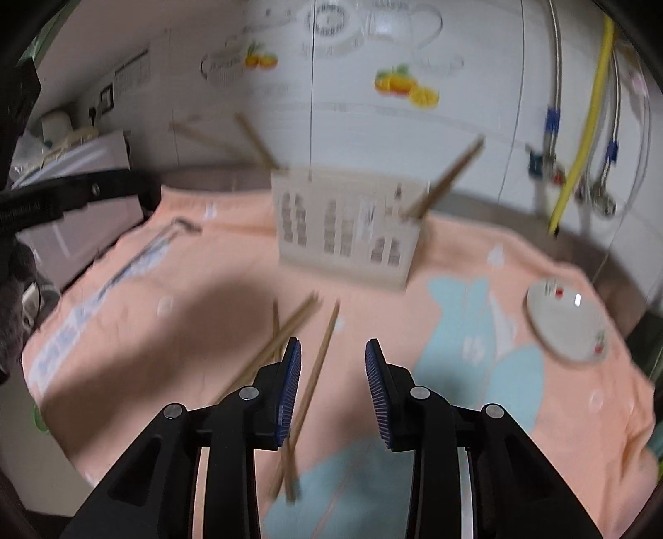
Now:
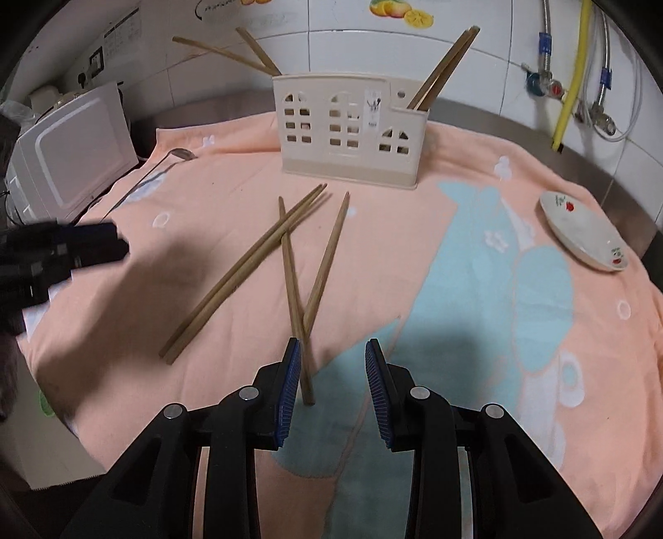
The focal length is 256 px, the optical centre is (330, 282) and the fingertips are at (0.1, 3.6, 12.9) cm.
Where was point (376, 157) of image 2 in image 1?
[367, 264]
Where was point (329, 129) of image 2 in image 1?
[324, 233]
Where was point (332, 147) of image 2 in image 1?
[327, 251]
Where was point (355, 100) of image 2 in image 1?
[351, 208]
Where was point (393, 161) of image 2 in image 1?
[384, 268]
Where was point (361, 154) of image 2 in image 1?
[354, 262]
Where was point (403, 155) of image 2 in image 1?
[394, 263]
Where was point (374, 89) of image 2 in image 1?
[370, 200]
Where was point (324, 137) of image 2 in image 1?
[319, 240]
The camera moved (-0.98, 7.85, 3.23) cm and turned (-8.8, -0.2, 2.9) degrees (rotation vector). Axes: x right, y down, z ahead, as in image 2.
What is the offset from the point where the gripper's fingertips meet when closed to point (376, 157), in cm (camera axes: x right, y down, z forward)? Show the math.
Match in image 1: (367, 264)
Lens distortion: too large to triangulate
Depth by eye ≈ 28.5 cm
Right of the camera ≈ 5.6 cm
Down from the camera ≈ -15.4 cm
From the fingertips = (right, down, depth) - fingertips = (5.6, -15.4, 28.5) - (0.1, 3.6, 12.9) = (5.5, -19.0, 15.6) cm
Is that point where the fingertips would close? no
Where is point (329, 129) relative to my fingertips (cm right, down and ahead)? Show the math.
Match in image 1: (324, 233)
Lens distortion: too large to triangulate
Depth by eye ≈ 27.1 cm
Right of the camera ≈ -0.1 cm
Down from the camera ≈ -18.6 cm
From the fingertips = (right, down, depth) - fingertips = (-0.1, -18.6, 27.1) - (0.1, 3.6, 12.9) = (-0.2, -22.2, 14.2) cm
Is that point where the fingertips would close? no
